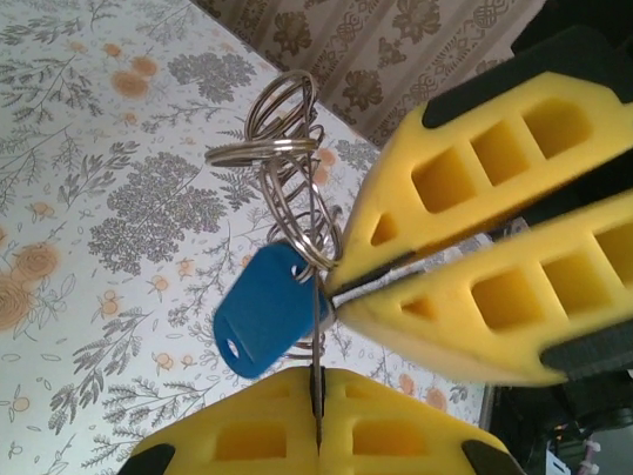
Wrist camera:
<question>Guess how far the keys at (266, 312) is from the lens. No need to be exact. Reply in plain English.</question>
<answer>In camera coordinates, the keys at (266, 312) has a depth of 11 centimetres.</answer>
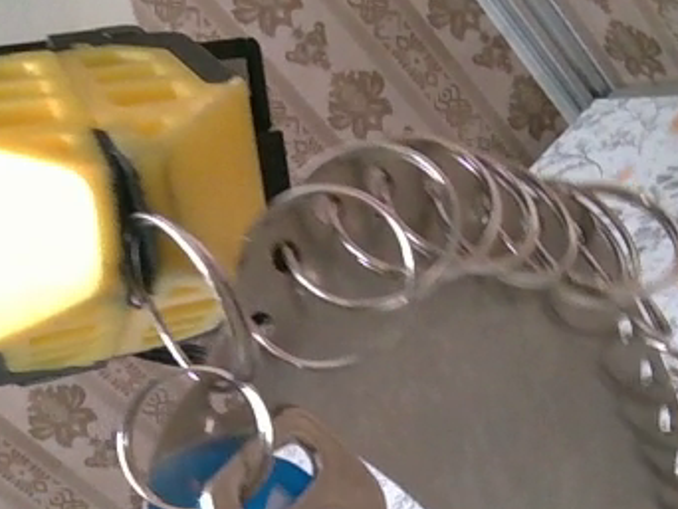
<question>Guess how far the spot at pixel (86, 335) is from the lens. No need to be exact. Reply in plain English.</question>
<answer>In camera coordinates, the spot at pixel (86, 335) has a depth of 10 centimetres.</answer>
